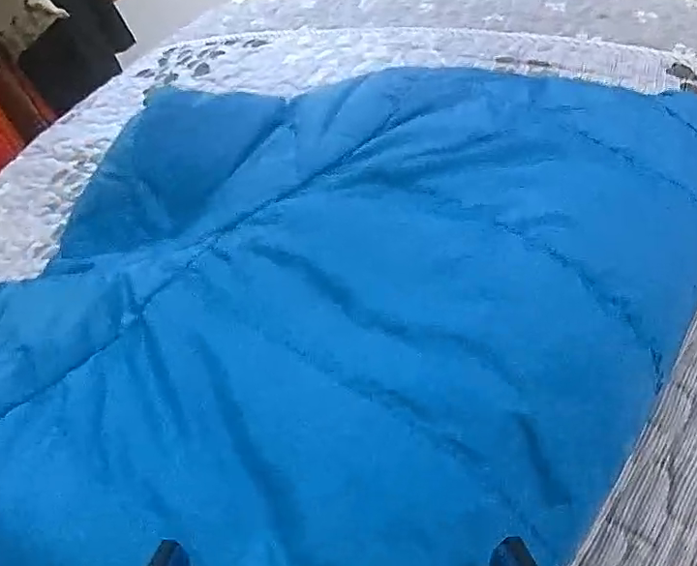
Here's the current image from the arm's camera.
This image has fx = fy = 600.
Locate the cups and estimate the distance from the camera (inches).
This photo doesn't show any cups.
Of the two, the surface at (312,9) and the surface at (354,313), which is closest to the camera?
The surface at (354,313).
